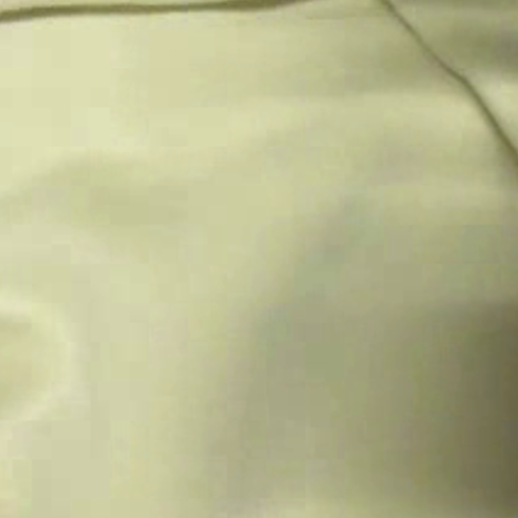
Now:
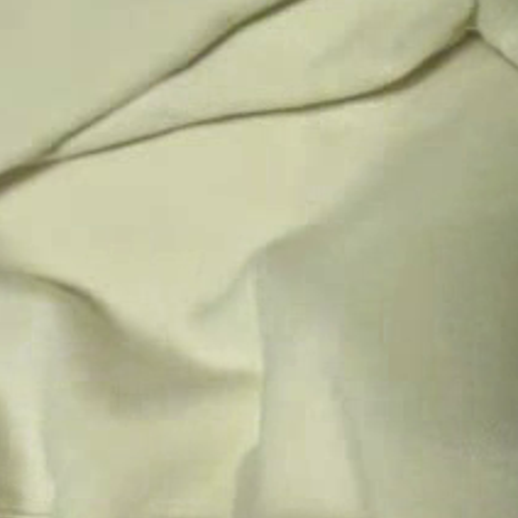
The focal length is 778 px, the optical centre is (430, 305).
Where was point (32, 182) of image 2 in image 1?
out of view
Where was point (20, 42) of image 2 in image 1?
out of view
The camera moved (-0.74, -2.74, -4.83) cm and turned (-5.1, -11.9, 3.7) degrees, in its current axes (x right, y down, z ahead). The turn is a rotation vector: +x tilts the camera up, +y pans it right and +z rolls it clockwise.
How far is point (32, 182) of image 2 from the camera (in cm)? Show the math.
Same point in image 1: out of view, so can't triangulate
Depth: about 22.4 cm
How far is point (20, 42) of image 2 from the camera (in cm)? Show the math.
Same point in image 1: out of view, so can't triangulate
Depth: about 22.4 cm
